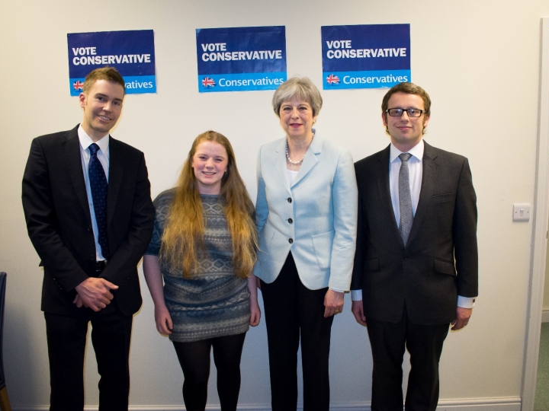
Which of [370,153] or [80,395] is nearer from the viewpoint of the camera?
[80,395]

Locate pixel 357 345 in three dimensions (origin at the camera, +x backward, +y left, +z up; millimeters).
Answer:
(-2303, -539, -909)

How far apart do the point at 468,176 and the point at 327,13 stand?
50.2 inches

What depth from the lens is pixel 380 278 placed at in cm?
166

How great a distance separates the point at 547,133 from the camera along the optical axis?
2.12 m

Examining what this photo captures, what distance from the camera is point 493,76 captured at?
6.96ft

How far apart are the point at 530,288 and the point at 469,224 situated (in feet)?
3.43

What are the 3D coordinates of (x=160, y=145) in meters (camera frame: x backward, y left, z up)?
(-2.26, 0.71, 0.37)

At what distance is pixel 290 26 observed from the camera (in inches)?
84.5

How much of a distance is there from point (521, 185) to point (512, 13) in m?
1.04

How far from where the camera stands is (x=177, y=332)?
5.36 ft

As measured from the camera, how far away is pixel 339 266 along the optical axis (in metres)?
1.62

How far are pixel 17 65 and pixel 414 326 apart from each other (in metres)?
2.71

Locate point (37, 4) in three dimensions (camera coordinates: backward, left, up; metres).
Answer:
(-2.21, 1.42, 1.21)

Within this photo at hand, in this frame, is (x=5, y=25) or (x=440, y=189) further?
(x=5, y=25)

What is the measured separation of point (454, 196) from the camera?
1.61m

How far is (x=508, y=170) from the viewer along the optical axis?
7.10 ft

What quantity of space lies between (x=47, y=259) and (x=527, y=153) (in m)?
2.62

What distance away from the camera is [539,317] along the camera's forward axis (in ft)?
7.24

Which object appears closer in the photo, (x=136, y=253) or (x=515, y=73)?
(x=136, y=253)

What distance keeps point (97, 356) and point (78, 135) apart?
39.3 inches
